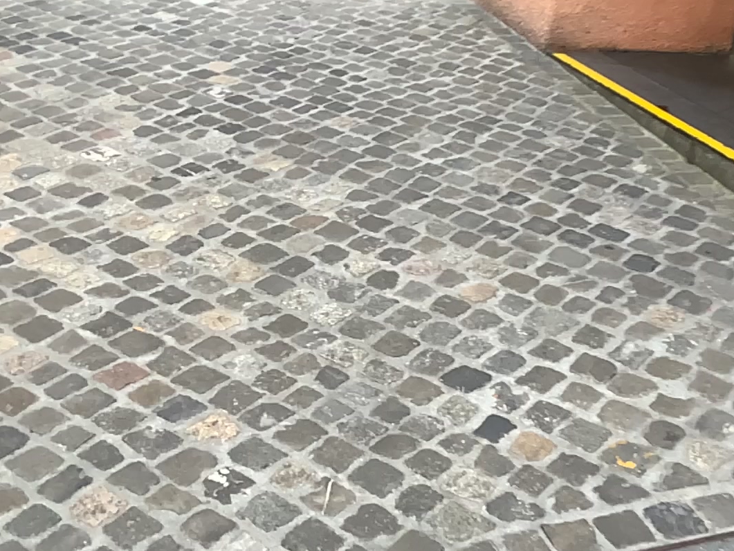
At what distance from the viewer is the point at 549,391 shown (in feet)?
8.11

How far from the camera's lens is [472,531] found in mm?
2058

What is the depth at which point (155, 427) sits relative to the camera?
233 cm

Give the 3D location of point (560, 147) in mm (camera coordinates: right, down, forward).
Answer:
(662, -439, 3733)

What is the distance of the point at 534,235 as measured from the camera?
316cm

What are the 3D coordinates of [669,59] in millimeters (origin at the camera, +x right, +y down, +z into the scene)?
(1323, -948, 4746)

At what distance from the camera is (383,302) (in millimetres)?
2813

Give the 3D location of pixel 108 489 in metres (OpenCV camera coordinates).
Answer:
(-0.50, 0.41, 2.15)

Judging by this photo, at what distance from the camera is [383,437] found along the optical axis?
2.31 meters

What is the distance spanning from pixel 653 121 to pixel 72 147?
202cm

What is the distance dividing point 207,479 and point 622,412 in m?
0.91

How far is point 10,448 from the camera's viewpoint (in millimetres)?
2263

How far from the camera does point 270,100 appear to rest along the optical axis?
4053mm

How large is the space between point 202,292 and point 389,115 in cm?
137

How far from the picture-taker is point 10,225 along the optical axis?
10.3 ft
